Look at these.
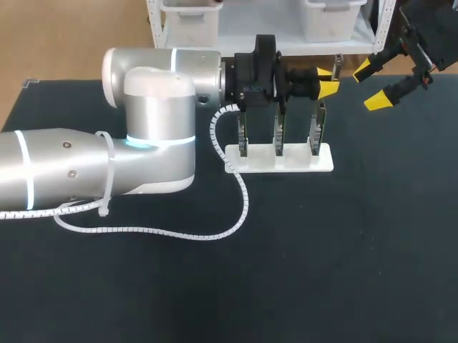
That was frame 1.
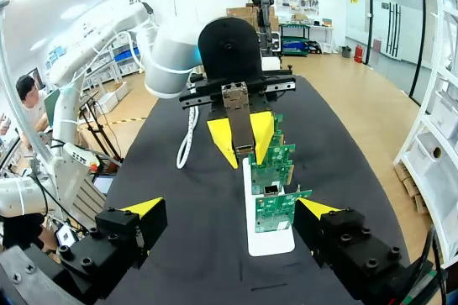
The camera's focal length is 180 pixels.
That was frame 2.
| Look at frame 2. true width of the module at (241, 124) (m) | 0.012 |
